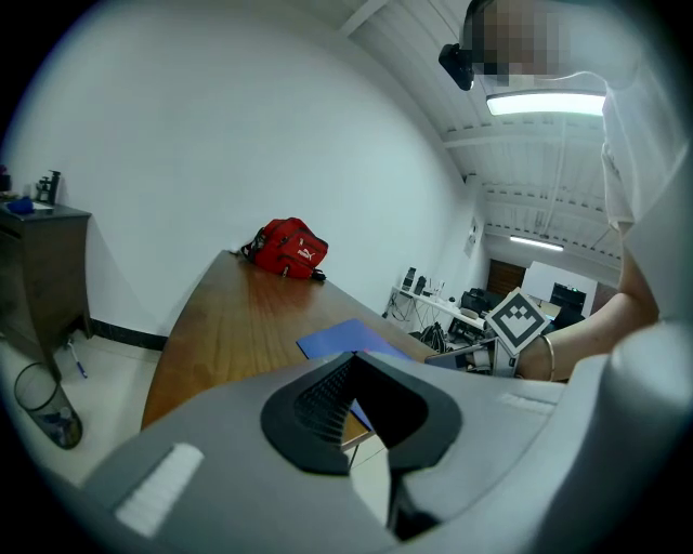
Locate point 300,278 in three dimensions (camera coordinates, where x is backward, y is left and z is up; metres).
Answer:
(-0.792, 0.241, -0.011)

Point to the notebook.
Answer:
[344, 338]

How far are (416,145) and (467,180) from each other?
1541 millimetres

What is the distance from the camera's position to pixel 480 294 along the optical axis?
2650 mm

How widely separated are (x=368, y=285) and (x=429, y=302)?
579 mm

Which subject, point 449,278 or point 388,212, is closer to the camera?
point 388,212

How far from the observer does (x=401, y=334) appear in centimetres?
49.8

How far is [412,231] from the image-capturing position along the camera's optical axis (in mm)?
1631

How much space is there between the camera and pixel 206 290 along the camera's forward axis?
1.071ft

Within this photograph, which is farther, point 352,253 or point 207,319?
point 352,253

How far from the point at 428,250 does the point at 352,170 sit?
1.387 meters

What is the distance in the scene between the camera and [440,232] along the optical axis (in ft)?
6.568

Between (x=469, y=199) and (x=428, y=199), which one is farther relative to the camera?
(x=469, y=199)

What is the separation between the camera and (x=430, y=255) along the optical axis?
78.86 inches

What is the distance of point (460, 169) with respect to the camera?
208.6 centimetres

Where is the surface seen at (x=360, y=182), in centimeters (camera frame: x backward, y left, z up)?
(-112.1, -8.1, 70.5)

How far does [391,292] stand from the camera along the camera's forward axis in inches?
67.45

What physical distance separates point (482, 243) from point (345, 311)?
4.663 meters
